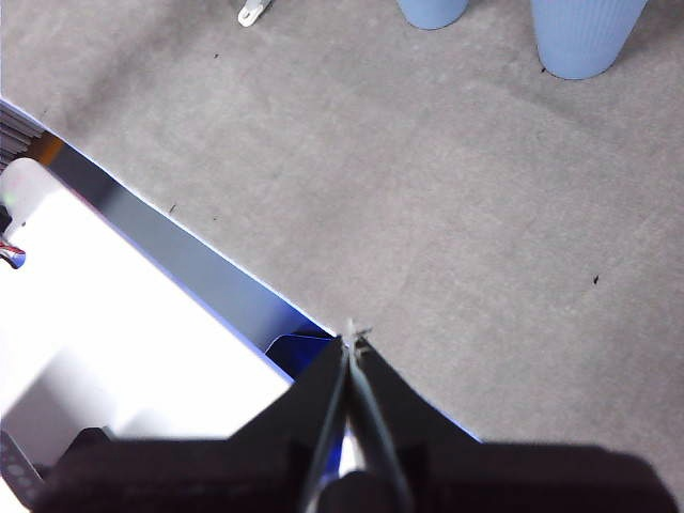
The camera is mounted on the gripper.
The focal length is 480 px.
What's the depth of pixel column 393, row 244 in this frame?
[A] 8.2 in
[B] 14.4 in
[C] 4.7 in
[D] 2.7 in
[B]
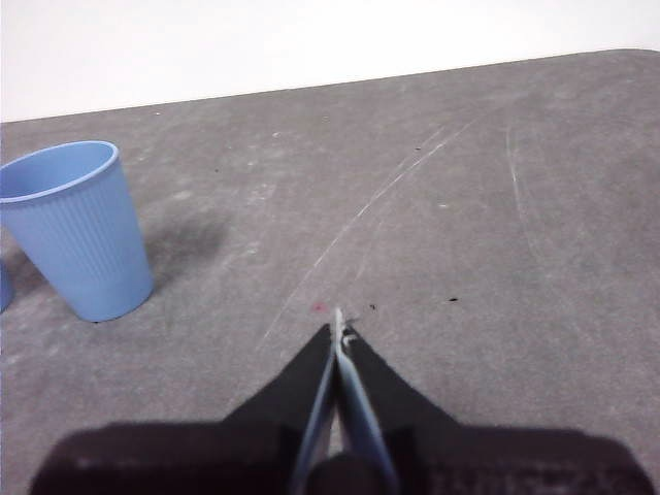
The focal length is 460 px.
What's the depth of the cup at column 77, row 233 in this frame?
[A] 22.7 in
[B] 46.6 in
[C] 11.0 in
[C]
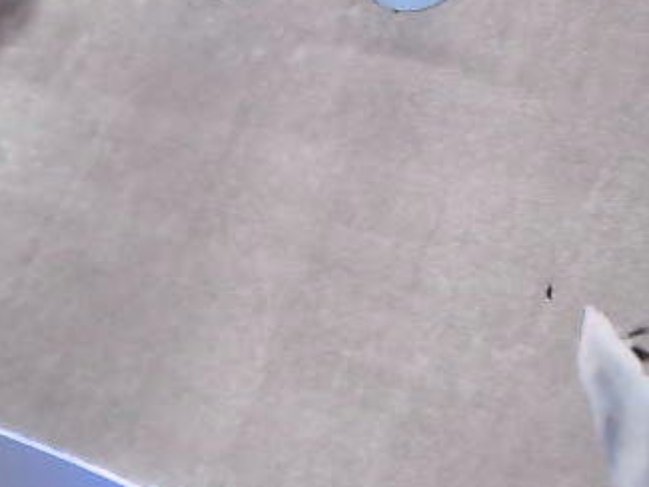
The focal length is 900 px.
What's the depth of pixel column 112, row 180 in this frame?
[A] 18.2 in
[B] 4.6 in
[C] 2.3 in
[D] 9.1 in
[A]
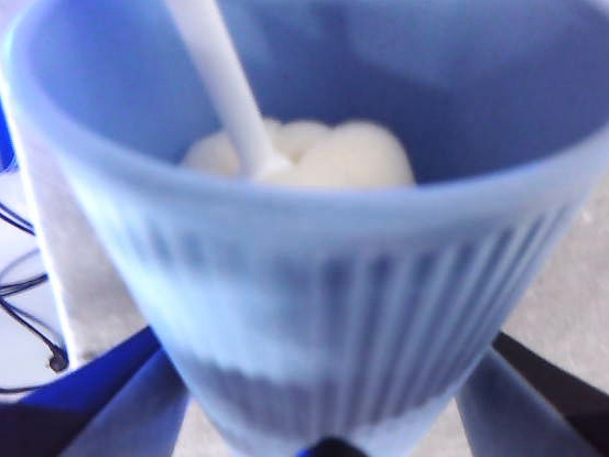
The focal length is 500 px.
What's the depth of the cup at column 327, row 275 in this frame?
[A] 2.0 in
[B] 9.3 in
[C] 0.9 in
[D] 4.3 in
[A]
